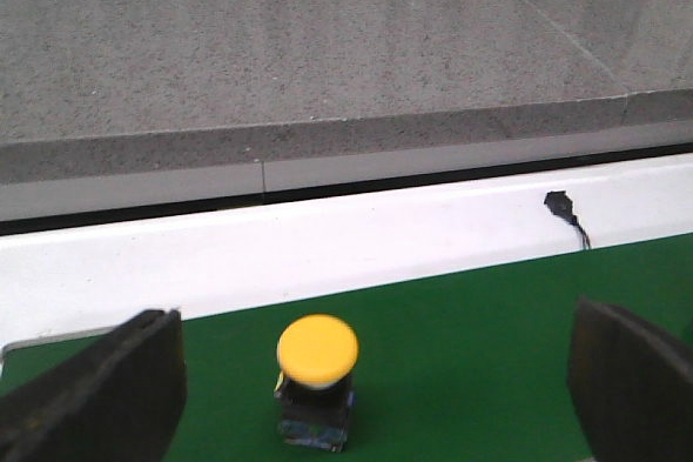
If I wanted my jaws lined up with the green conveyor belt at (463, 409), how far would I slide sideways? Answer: I'd say 5.4 cm to the right.
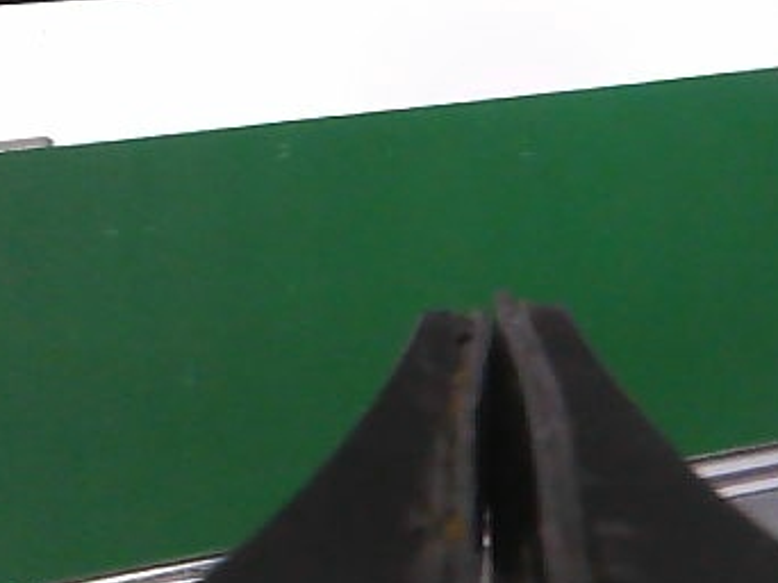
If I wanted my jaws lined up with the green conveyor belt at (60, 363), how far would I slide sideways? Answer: I'd say 11.3 cm to the left.
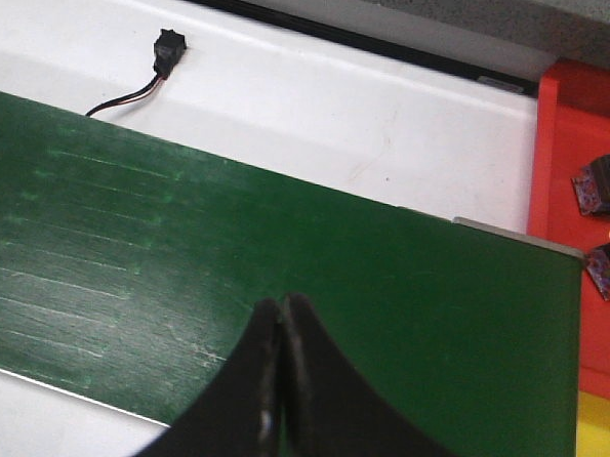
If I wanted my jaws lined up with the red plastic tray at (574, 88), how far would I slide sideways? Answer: I'd say 23.1 cm to the right.
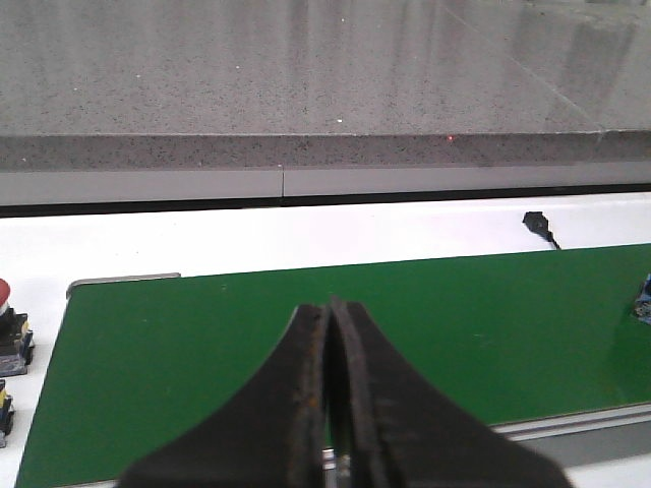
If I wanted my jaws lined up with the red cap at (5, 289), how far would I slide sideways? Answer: I'd say 22.3 cm to the left.
